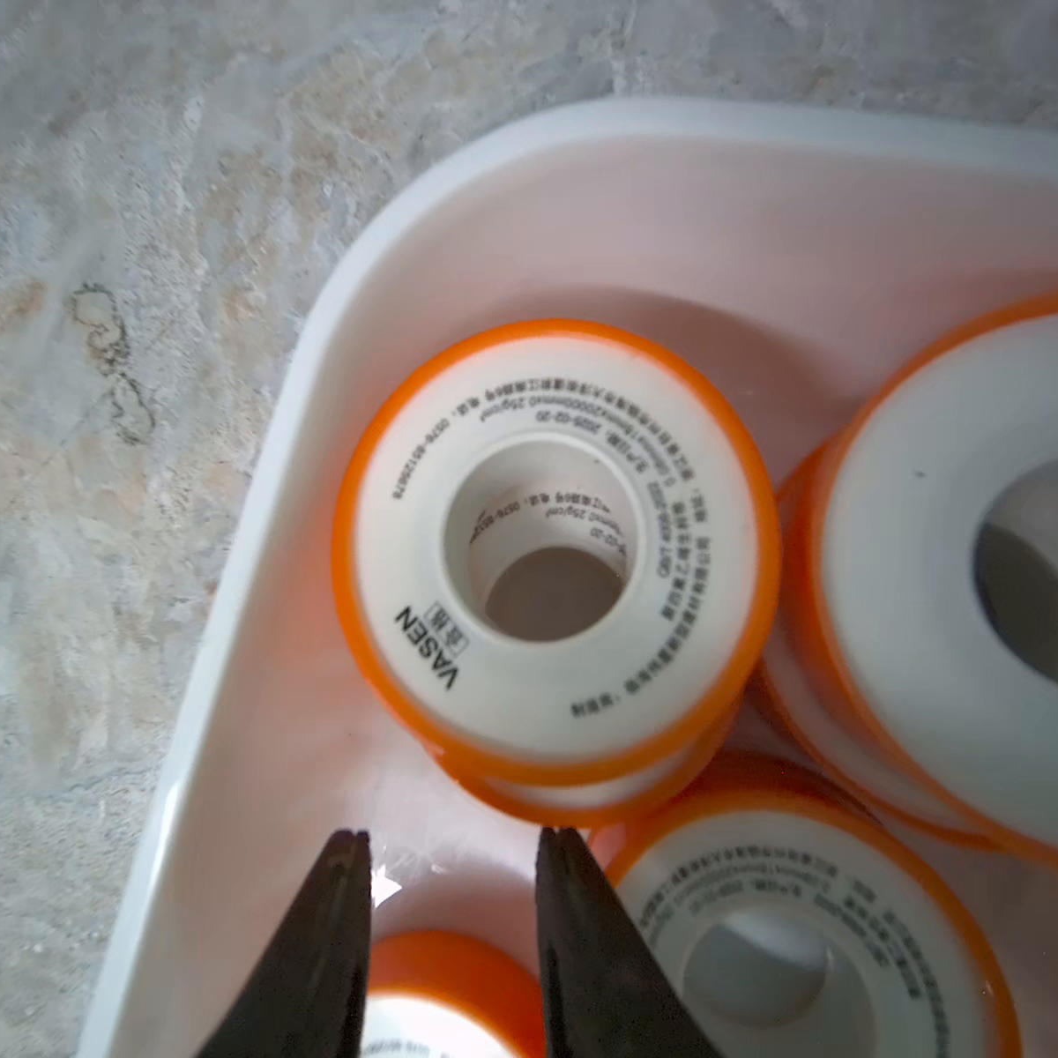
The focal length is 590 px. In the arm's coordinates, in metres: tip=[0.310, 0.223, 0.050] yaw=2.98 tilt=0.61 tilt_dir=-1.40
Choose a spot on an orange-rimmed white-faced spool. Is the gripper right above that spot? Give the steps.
Orange-rimmed white-faced spool: pixel (472, 614)
Going straight down, the gripper lands at: (493, 770)
Gap right in the picture ≈ 0.005 m (measured in the arm's xy plane; from this camera angle, the point appears left of the landing spot)
Gap up in the picture ≈ 0.037 m
Picture right, in the arm's axes = (cos(yaw), sin(yaw)) = (cos(2.98), sin(2.98)) = (-0.987, 0.161)
Picture up, in the arm's axes = (-sin(yaw), cos(yaw)) = (-0.161, -0.987)
Move = gap right · picture right + gap up · picture up = 0.005 · (-0.987, 0.161) + 0.037 · (-0.161, -0.987) = (-0.011, -0.036) m
New position = tip + move = (0.310, 0.223) + (-0.011, -0.036) = (0.299, 0.187) m
Distance to move = √((-0.011)² + (-0.036)²) = 0.038 m
Lined up (within 0.02 m)? 0.038 ≥ 0.02, so no
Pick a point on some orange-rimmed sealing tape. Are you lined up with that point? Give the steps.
Orange-rimmed sealing tape: pixel (801, 578)
Going straight down, the gripper lands at: (493, 770)
Gap right in the picture ≈ 0.055 m
Gap up in the picture ≈ 0.042 m
Picture right, in the arm's axes = (cos(yaw), sin(yaw)) = (cos(2.98), sin(2.98)) = (-0.987, 0.161)
Picture up, in the arm's axes = (-sin(yaw), cos(yaw)) = (-0.161, -0.987)
Move = gap right · picture right + gap up · picture up = 0.055 · (-0.987, 0.161) + 0.042 · (-0.161, -0.987) = (-0.061, -0.033) m
New position = tip + move = (0.310, 0.223) + (-0.061, -0.033) = (0.249, 0.190) m
Distance to move = √((-0.061)² + (-0.033)²) = 0.069 m
Lined up (within 0.02 m)? 0.069 ≥ 0.02, so no
